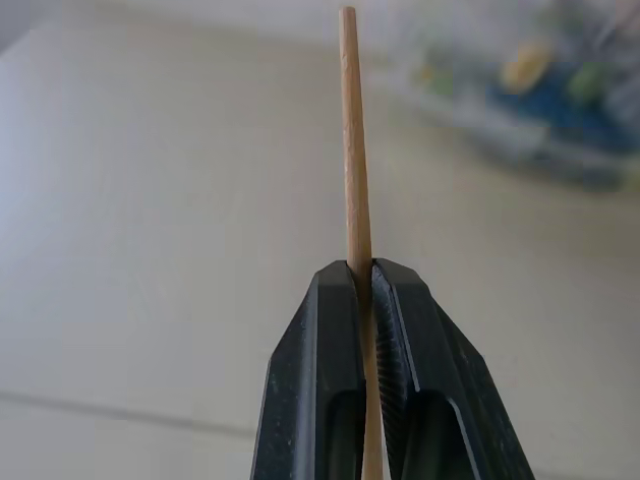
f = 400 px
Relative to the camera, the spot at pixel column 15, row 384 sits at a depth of 18.9 centimeters.
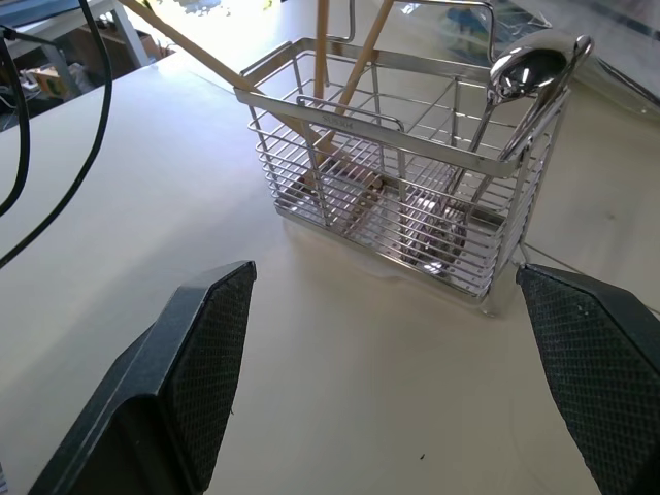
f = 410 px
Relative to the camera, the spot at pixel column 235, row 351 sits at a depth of 8.6 centimeters.
